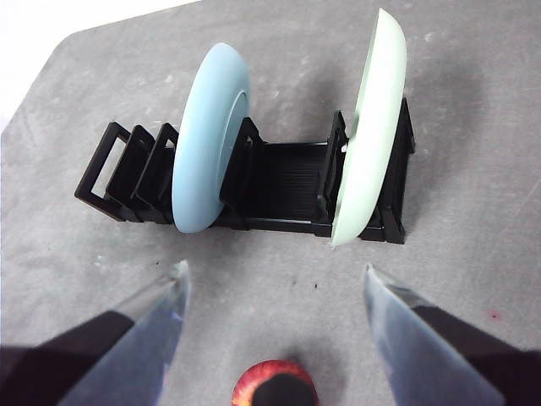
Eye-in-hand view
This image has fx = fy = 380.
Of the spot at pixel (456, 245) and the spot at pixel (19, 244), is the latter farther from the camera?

yes

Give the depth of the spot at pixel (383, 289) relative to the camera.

approximately 0.111 meters

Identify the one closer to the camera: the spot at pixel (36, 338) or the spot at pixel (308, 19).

the spot at pixel (36, 338)

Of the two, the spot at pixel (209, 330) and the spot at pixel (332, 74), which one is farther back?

the spot at pixel (332, 74)

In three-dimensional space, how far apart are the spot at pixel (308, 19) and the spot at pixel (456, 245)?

approximately 0.422 meters

